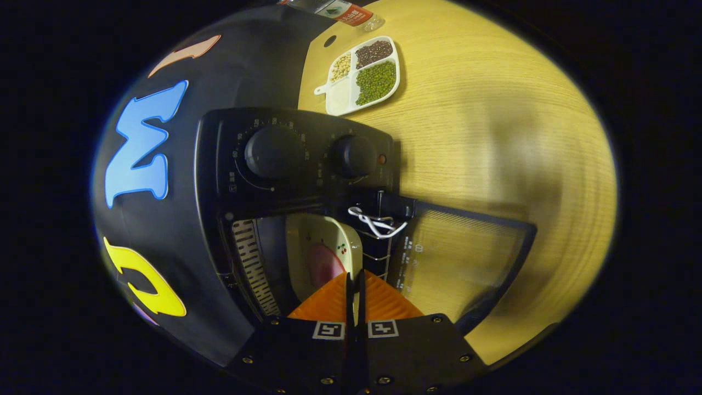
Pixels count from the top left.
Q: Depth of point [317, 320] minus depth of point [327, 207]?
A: That's about -67 millimetres.
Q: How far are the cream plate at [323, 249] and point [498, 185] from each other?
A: Roughly 177 millimetres in a straight line.
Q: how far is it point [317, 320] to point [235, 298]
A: About 79 millimetres, straight-line.
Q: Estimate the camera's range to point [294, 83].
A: That's 373 millimetres.
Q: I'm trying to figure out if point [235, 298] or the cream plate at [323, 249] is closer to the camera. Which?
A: Point [235, 298] is closer to the camera.
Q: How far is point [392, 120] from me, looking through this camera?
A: It's 188 millimetres away.
